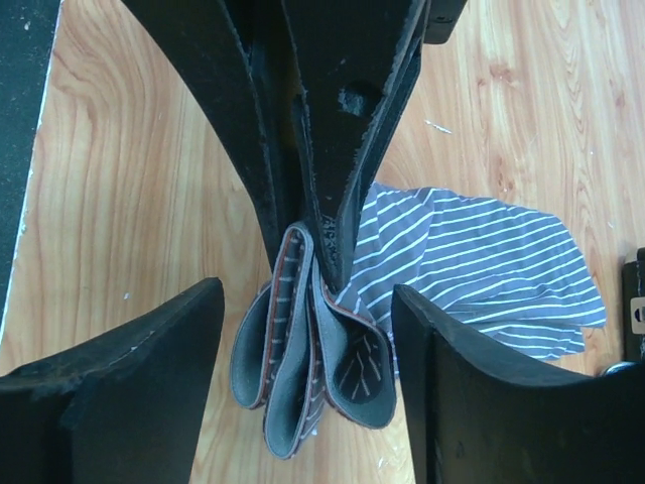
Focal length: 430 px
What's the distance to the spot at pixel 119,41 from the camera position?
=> That's 185 millimetres.
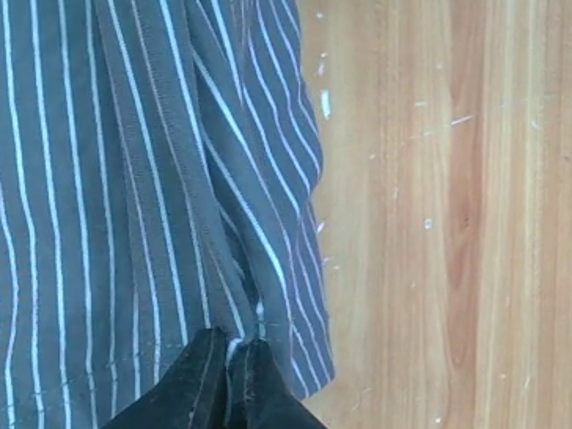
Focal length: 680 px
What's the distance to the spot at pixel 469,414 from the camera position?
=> That's 239 millimetres.
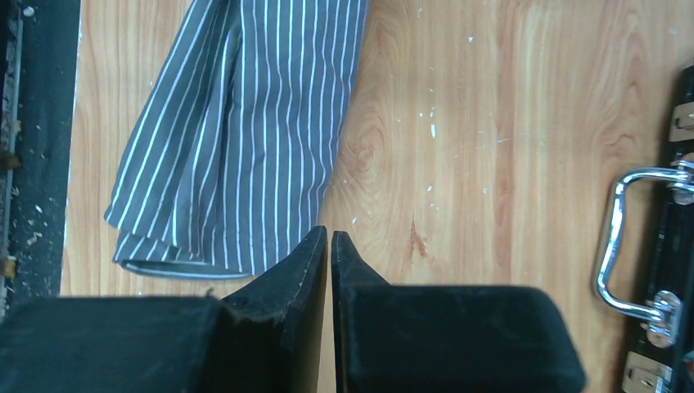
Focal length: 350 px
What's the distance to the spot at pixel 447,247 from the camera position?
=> That's 232 millimetres.
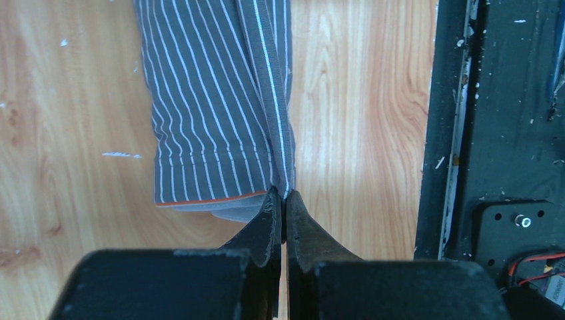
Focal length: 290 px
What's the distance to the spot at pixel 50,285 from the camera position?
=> That's 191 millimetres.
